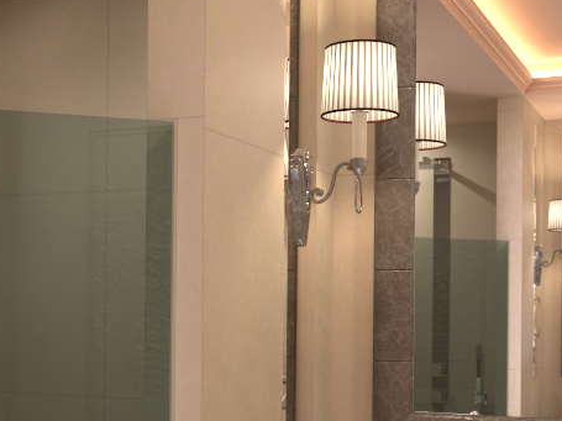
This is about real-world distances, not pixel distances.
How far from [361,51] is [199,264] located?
2.22ft

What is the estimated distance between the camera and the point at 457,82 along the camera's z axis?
2677 millimetres

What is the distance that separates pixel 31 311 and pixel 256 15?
310 centimetres

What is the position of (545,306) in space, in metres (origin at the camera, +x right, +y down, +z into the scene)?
(0.60, 0.22, 2.55)

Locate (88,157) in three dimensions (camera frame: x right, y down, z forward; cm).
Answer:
(-93, -26, 526)

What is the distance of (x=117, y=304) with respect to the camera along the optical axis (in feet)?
16.4

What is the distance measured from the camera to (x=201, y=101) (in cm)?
207

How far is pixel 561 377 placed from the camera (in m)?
2.53

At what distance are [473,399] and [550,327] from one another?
0.79 ft

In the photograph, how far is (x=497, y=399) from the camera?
2.57 meters

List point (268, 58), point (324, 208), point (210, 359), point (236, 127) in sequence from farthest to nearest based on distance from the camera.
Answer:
point (324, 208)
point (268, 58)
point (236, 127)
point (210, 359)

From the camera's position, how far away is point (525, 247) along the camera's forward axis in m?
2.58

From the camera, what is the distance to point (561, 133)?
2578 mm

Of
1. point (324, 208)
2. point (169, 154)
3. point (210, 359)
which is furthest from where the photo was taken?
point (169, 154)

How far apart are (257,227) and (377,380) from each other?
593 millimetres

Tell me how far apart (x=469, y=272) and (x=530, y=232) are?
0.54ft

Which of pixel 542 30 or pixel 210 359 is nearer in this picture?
pixel 210 359

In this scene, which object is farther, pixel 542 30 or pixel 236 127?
pixel 542 30

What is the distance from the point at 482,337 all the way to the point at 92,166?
3.03 m

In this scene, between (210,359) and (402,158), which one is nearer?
(210,359)

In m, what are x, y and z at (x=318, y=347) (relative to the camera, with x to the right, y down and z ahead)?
(0.09, 0.33, 2.64)

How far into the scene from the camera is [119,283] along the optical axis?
5.02m

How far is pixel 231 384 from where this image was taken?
2.15 m
